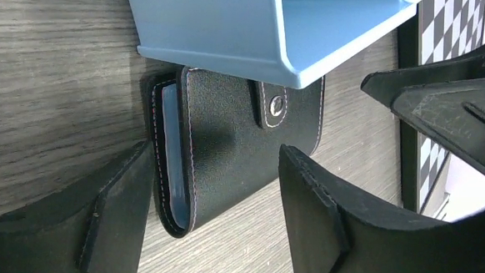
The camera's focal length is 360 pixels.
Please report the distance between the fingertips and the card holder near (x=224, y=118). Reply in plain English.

15 mm, roughly.

